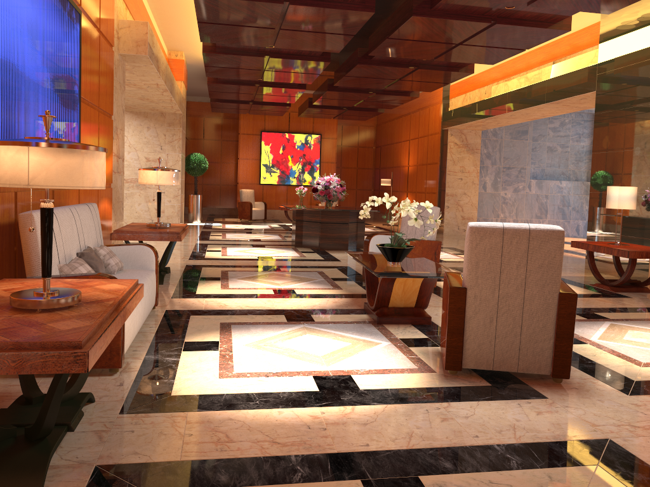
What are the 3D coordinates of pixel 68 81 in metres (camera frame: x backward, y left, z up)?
(-4.52, 2.06, 1.12)

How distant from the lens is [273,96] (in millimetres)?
13669

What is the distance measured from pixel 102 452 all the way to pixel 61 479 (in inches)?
9.0

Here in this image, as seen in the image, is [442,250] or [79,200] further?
[442,250]

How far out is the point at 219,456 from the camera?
7.70ft

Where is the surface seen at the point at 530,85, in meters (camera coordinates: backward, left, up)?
(-10.40, -3.81, 2.51)

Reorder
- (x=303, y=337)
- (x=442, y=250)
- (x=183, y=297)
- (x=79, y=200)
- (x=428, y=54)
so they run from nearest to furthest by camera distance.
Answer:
1. (x=303, y=337)
2. (x=79, y=200)
3. (x=183, y=297)
4. (x=428, y=54)
5. (x=442, y=250)

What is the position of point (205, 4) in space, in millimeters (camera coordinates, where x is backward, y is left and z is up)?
(-6756, 1437, 2608)

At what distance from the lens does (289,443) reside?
2.49 meters

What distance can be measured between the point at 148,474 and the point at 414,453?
110 centimetres

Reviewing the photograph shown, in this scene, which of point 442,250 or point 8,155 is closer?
point 8,155

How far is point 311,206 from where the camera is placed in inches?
434

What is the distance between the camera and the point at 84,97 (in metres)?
5.25

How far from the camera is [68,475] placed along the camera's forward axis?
2.16 metres

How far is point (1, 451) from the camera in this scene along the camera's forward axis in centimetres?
214

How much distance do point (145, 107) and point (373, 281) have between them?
29.1ft

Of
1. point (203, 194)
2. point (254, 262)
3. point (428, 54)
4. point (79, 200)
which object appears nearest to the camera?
point (79, 200)

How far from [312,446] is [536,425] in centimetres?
114

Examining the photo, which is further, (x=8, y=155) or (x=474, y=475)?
(x=474, y=475)

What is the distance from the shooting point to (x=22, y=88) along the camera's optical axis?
3503 millimetres

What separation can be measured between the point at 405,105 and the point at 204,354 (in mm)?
15173

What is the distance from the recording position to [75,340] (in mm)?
1863

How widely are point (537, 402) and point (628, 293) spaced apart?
4.36 metres
